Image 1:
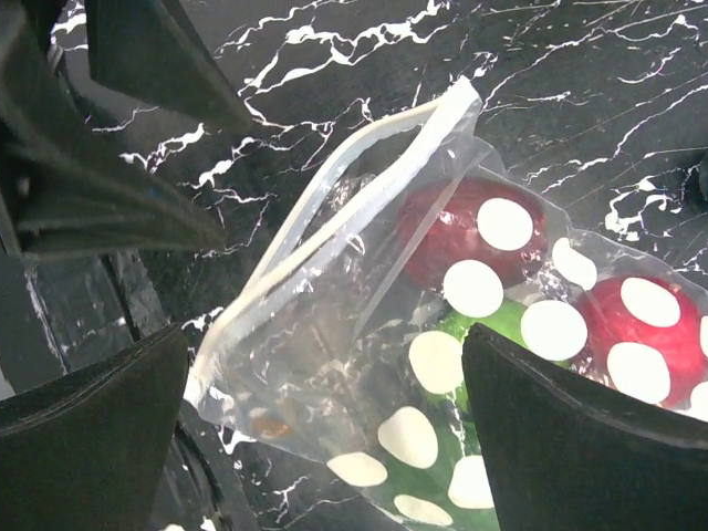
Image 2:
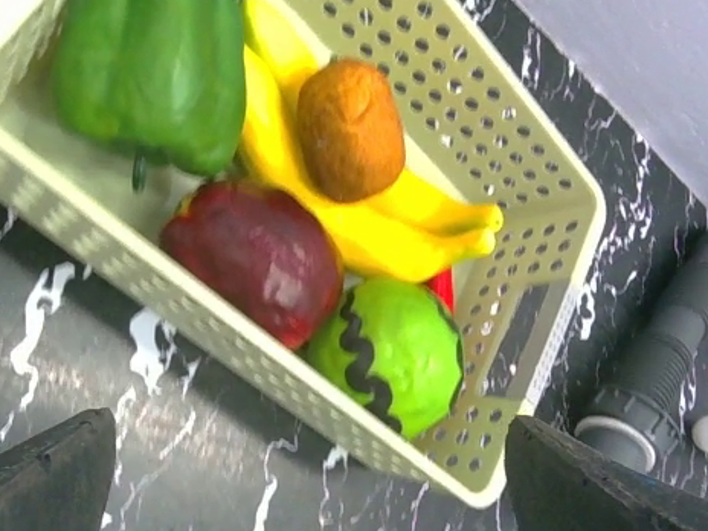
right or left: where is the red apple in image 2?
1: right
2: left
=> 2
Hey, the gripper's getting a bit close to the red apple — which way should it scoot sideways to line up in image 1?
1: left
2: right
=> 2
